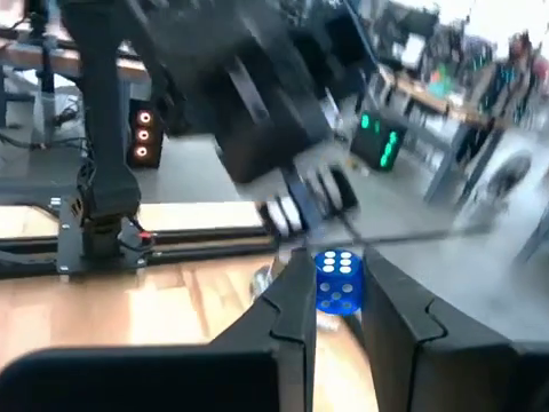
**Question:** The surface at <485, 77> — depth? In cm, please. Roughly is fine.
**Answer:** 332cm.

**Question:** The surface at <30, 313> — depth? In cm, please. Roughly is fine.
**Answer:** 53cm.

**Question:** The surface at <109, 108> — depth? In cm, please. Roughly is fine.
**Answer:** 50cm.

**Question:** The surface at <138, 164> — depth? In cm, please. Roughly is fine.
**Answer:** 246cm.

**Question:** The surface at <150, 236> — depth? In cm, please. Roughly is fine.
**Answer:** 67cm.

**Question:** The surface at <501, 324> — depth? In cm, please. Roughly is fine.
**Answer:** 218cm.

